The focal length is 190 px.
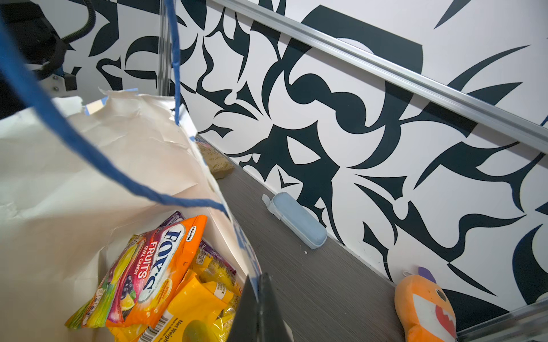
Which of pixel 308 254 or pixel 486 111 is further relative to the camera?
pixel 308 254

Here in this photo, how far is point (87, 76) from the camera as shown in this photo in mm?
590

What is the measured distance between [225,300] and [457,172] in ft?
1.69

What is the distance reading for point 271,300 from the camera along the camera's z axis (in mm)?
73

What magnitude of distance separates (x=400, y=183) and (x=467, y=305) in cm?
33.1

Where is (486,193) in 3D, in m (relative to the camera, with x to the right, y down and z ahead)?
(0.459, 0.041, 0.393)

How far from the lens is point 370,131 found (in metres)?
0.47

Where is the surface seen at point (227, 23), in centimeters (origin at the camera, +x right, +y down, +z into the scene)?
(-10.9, -41.7, 57.2)

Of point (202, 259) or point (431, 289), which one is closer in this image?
point (202, 259)

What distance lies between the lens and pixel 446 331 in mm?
370

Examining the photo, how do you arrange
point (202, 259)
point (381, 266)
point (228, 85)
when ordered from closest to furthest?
point (202, 259) → point (381, 266) → point (228, 85)

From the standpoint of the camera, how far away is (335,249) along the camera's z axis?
21.00 inches

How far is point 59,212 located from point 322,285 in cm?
46.4

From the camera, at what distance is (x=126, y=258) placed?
0.22 meters

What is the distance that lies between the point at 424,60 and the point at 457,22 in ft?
0.20

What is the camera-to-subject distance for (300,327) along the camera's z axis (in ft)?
1.18

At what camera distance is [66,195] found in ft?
0.55

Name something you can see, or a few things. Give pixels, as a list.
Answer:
- part-hidden purple packet [175,217]
